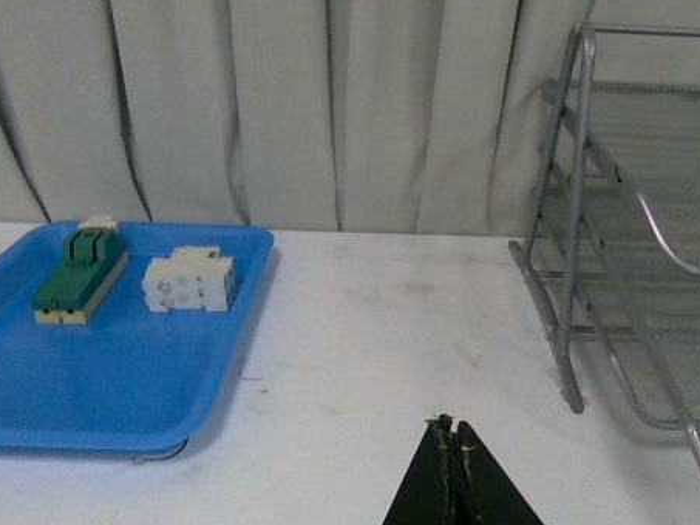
A gripper closing on the green-and-cream block at pixel [79, 269] needs an opening of about fifty-five millimetres.
In this image, the depth of the green-and-cream block at pixel [79, 269] is roughly six hundred two millimetres.
From the image, the width of the white block at pixel [189, 278] is estimated at eighty-three millimetres.
Between the rack at pixel [617, 187] and the white block at pixel [189, 278], the object deeper in the scene is the white block.
